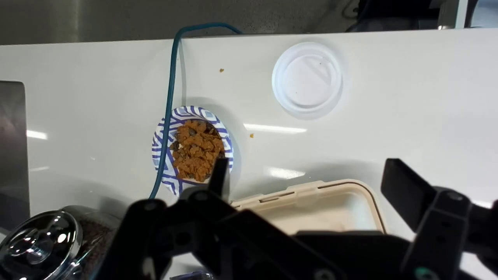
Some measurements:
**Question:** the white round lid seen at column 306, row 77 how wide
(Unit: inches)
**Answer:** 3.6 inches.

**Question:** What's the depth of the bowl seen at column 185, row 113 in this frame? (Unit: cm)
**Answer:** 43.8 centimetres.

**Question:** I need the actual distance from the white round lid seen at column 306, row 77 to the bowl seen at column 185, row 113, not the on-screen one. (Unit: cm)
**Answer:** 18.8 centimetres.

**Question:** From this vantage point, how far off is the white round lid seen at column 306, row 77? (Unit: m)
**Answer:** 0.387 metres.

